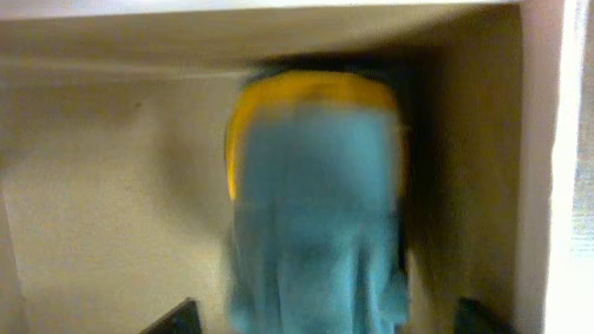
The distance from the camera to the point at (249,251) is 10 cm.
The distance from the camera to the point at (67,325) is 19 cm.
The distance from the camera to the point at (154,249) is 18 cm.
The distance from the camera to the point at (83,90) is 17 cm.
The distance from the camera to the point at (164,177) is 17 cm.
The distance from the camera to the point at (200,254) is 18 cm.
